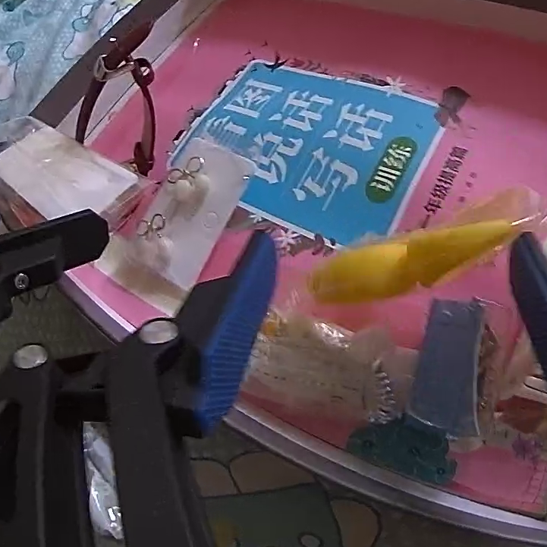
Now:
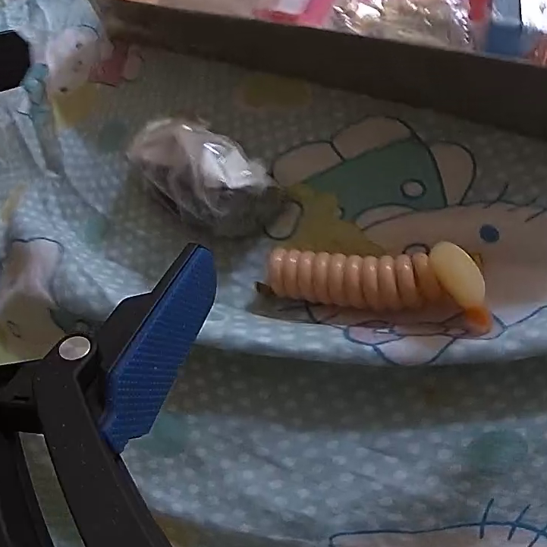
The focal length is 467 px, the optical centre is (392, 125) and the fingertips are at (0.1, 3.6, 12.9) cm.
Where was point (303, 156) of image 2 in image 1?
[199, 472]
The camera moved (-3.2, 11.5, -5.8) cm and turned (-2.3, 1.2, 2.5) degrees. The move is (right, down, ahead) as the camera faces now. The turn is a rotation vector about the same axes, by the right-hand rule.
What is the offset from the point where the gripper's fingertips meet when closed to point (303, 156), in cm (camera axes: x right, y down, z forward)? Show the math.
Same point in image 1: (199, 472)
Lens distortion: too large to triangulate
Depth ≈ 18.9 cm
Right of the camera = (x - centre x) * depth / focal length = (303 - 392) * 18.9 / 467 = -3.6 cm
Down from the camera = (y - centre y) * depth / focal length = (156 - 125) * 18.9 / 467 = 1.3 cm
Offset = (right, down, depth) - fingertips = (-3.6, 1.3, 18.9) - (0.1, 3.6, 12.9) = (-3.7, -2.3, 6.0) cm
Would closing now pinch that exact spot? no
